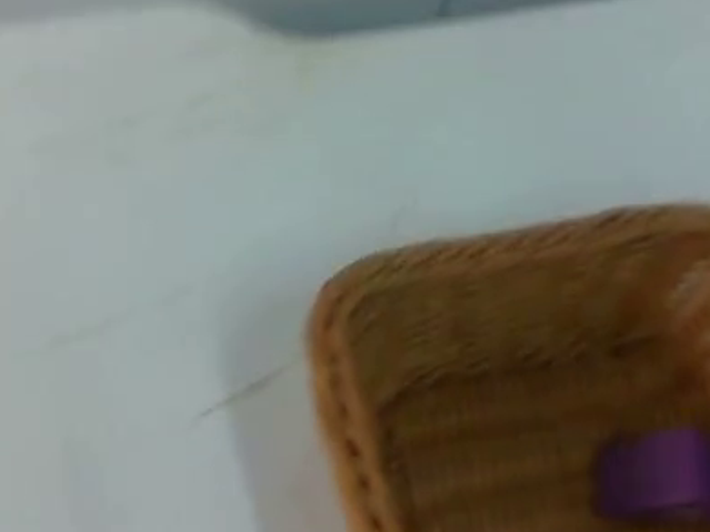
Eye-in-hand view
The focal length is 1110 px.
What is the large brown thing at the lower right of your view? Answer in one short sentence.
It is a brown woven basket.
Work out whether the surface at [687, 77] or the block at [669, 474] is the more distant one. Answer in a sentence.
Between the surface at [687, 77] and the block at [669, 474], the greater distance from the camera belongs to the surface at [687, 77].
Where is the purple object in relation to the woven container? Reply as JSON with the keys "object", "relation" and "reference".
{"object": "purple object", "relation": "in", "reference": "woven container"}
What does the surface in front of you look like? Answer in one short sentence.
It is a flat, whitish surface with a few faint marks on it.
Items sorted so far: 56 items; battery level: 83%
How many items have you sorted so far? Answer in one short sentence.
I have sorted 56 items so far.
